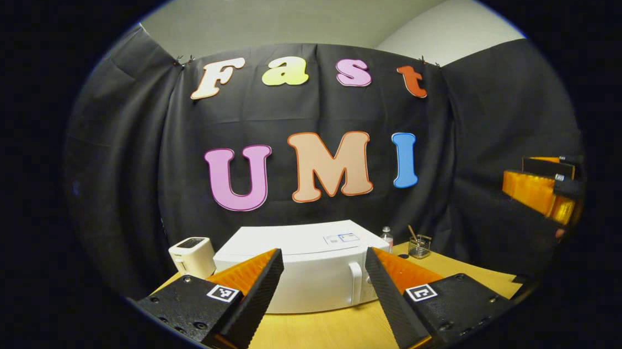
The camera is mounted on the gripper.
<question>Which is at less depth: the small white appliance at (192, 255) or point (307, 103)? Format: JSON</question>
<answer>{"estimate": "small white appliance at (192, 255)"}</answer>
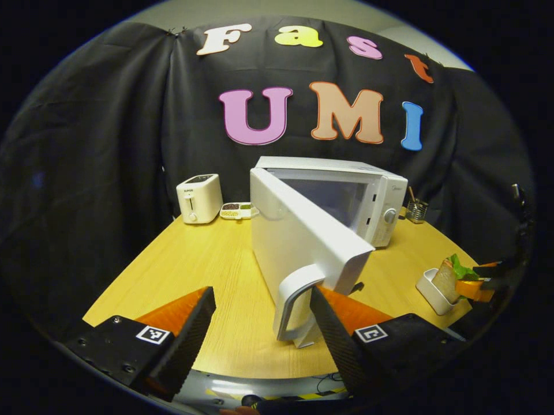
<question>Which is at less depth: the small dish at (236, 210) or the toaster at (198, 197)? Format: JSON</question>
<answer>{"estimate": "toaster"}</answer>
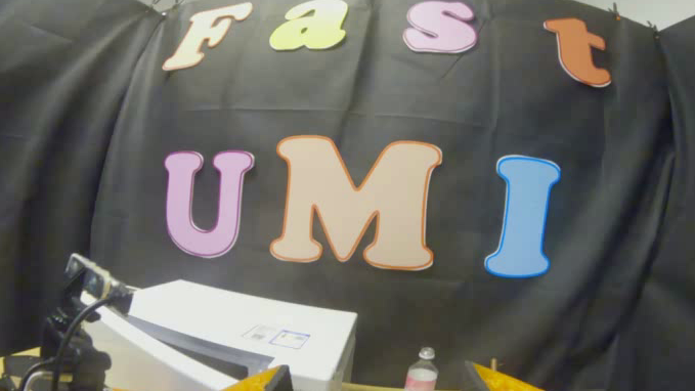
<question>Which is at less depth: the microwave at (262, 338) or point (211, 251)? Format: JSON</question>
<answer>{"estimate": "microwave at (262, 338)"}</answer>
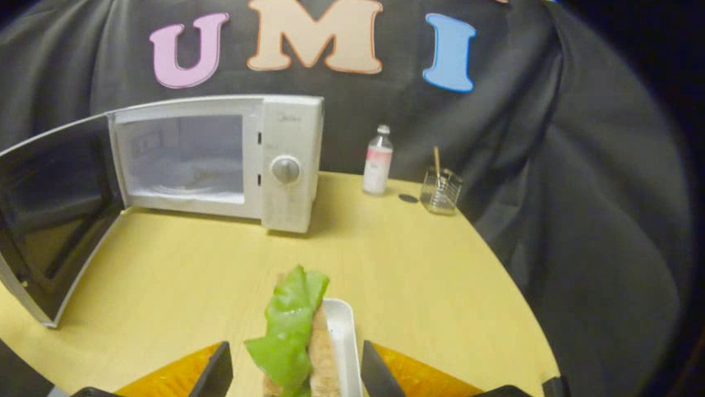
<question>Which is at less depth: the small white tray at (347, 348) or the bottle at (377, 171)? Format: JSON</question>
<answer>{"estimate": "small white tray"}</answer>
